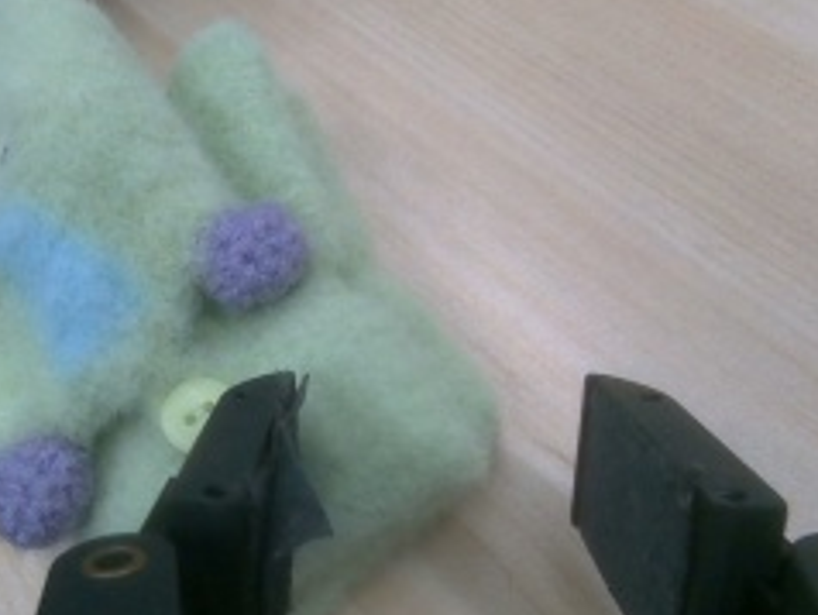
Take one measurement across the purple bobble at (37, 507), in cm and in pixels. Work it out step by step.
True span: about 1.7 cm
Edge pixels: (37, 441), (37, 544)
Span in the image = 544 - 441 = 103 px
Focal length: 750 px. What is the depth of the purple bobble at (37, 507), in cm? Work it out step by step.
Distance = focal length * true span / span in the image = 750 * 1.7 / 103 = 12.4 cm
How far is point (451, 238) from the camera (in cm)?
14.8
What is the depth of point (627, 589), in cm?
8.4
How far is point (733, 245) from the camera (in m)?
0.14
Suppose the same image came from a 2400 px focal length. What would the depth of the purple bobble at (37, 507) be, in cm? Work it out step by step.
Distance = focal length * true span / span in the image = 2400 * 1.7 / 103 = 39.6 cm
